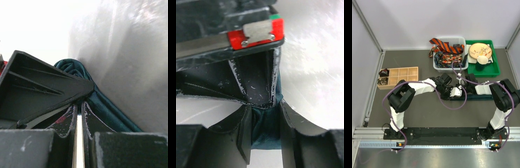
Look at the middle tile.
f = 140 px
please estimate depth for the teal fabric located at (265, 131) Roughly 12.3 cm from the viewpoint.
